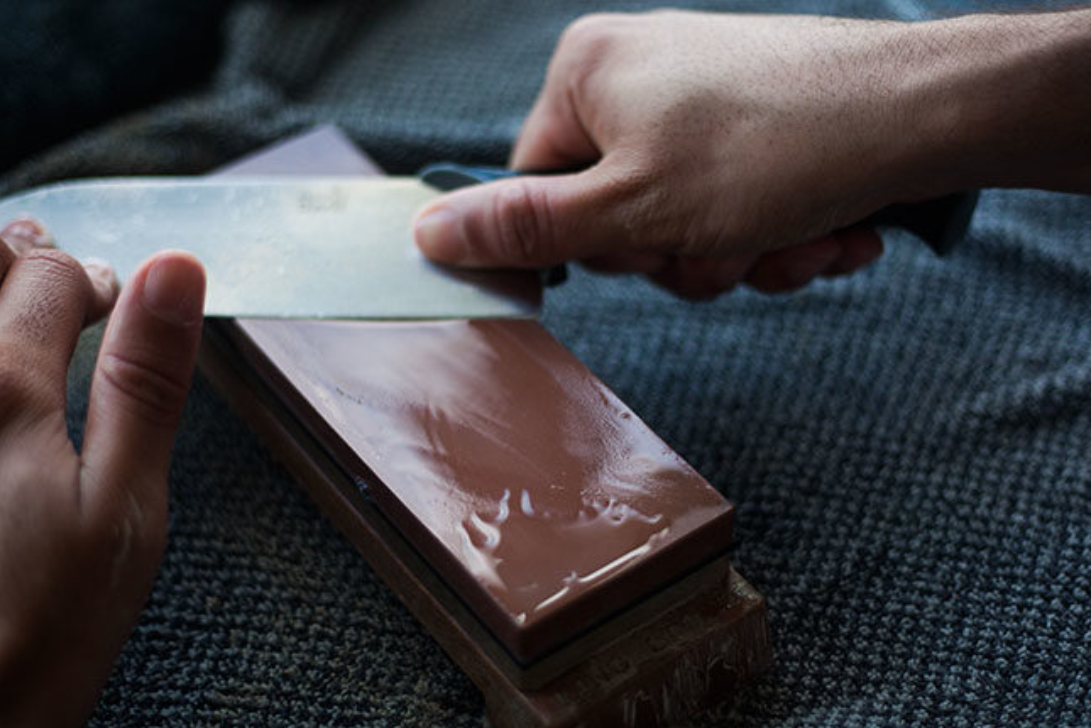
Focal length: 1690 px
The brown whetstone near (410, 540) has a width of 2.9 in.
The real-world width of the wooden stone holder is close to 3.2 in.
Comparing the knife handle near (909, 219) and the wooden stone holder, the smaller distance from the camera belongs to the wooden stone holder.
